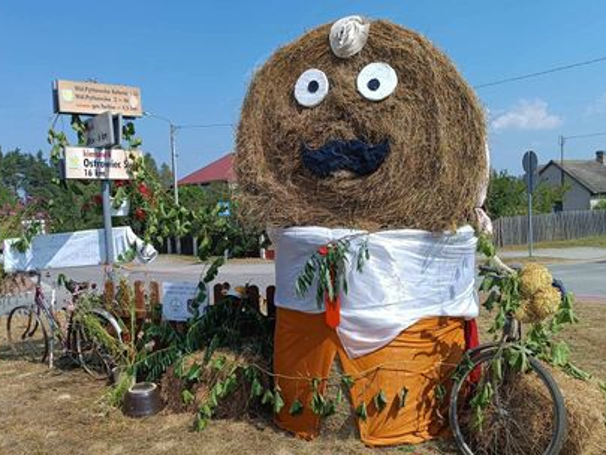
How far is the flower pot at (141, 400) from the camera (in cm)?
468.4
